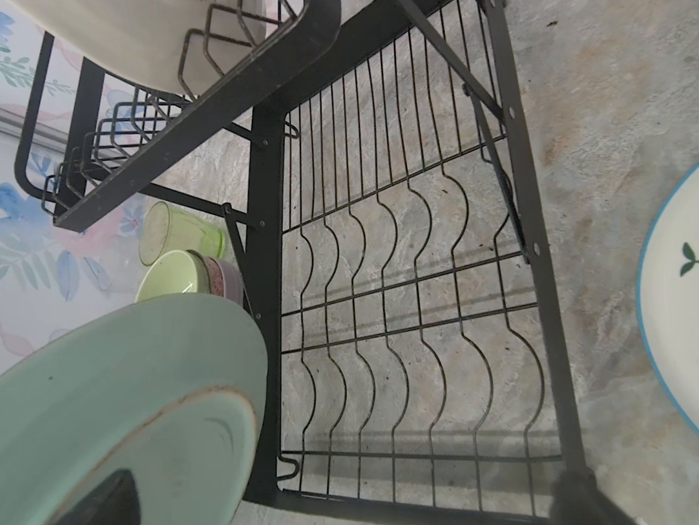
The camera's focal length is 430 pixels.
Input: The pale green flowered plate at (x=143, y=394) is how far from the camera?
Output: 6.4 inches
Input: sideways offset the pale green flowered plate at (x=143, y=394) vs gripper
Output: Left: 2.9 inches
